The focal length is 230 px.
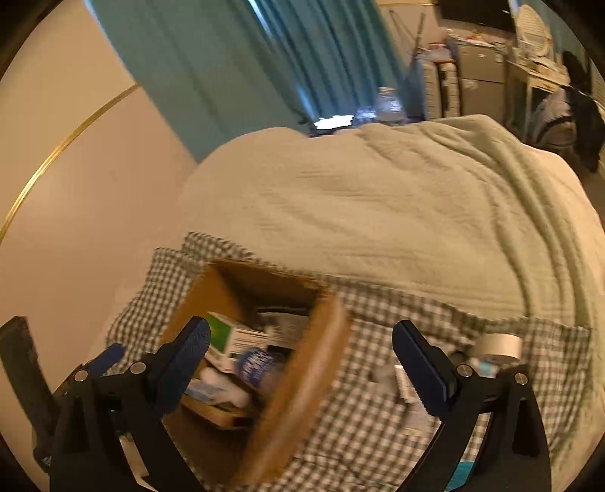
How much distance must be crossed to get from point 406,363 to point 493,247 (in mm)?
364

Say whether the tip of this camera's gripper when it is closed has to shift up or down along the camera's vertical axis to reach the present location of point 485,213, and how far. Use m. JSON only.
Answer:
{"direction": "up", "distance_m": 0.114}

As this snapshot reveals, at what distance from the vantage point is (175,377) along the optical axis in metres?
0.071

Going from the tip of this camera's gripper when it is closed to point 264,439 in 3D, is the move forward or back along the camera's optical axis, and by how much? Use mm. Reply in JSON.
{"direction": "forward", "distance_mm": 74}

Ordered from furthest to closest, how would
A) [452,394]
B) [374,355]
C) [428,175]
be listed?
[428,175] → [374,355] → [452,394]

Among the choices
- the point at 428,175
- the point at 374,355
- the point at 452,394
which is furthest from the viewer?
the point at 428,175

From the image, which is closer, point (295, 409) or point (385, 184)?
point (295, 409)

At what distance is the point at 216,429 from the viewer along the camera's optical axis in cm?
30.5

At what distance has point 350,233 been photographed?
48.5 cm

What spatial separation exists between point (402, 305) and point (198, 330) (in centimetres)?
32.4

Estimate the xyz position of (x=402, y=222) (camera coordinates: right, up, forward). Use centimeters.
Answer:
(21.3, 6.3, 43.8)

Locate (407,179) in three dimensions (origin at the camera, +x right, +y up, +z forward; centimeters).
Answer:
(26.1, 17.6, 49.1)

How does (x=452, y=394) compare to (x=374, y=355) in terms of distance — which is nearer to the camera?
(x=452, y=394)

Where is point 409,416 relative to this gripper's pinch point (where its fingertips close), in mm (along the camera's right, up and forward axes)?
(158, -194, 111)

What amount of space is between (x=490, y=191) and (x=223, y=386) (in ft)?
2.034

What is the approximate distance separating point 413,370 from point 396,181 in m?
0.511

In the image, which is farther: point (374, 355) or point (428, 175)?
point (428, 175)

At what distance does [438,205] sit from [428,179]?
0.285 feet

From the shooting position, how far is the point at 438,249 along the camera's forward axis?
362 millimetres

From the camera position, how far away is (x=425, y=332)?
0.984 ft

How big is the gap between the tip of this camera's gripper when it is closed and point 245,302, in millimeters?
315

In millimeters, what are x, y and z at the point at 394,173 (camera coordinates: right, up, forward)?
(242, 199, 519)

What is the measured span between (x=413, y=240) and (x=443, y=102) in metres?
1.535

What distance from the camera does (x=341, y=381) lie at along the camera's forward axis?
33.2 centimetres

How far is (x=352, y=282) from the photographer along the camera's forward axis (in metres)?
0.401

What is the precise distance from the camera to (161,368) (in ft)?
0.214

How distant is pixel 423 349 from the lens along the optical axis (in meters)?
0.081
